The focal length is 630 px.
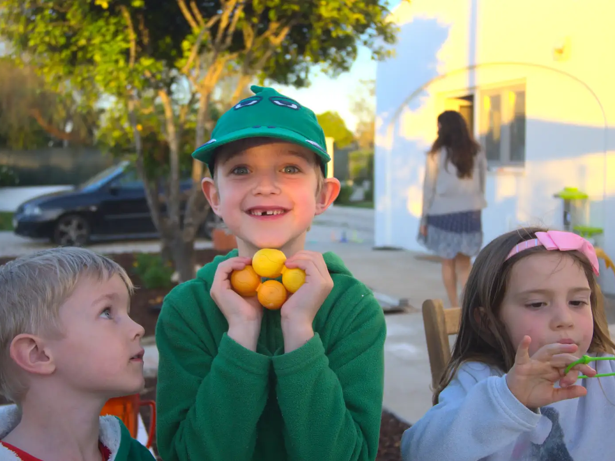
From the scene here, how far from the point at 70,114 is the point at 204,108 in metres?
20.7

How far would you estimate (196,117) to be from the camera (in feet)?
24.4

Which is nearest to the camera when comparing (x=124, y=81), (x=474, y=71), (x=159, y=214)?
(x=124, y=81)

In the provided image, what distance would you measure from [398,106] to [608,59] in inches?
158

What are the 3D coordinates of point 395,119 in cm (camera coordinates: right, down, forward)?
(154, -194, 1111)

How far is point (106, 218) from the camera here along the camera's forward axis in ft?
41.6

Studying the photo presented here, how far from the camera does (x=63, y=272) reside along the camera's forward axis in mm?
1533

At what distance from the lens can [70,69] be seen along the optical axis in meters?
6.90

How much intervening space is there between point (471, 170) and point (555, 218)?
8.38 feet

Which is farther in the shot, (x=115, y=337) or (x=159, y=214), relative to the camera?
(x=159, y=214)

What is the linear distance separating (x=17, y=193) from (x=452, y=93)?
18531 mm

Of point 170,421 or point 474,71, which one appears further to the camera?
point 474,71

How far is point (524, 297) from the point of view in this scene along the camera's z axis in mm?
1791

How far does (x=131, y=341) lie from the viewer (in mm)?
1563

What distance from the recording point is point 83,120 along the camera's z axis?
25.0 m

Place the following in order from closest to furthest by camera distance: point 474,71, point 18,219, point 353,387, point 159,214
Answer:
point 353,387 → point 159,214 → point 474,71 → point 18,219

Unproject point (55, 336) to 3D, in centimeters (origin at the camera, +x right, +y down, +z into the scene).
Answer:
(-60, 25, 149)

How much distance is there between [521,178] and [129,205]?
305 inches

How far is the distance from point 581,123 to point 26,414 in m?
7.63

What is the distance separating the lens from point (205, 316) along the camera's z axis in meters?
1.61

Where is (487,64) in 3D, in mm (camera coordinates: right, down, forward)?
(2569, -2374, 9151)

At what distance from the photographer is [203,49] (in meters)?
7.09

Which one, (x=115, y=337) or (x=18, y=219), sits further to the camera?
(x=18, y=219)
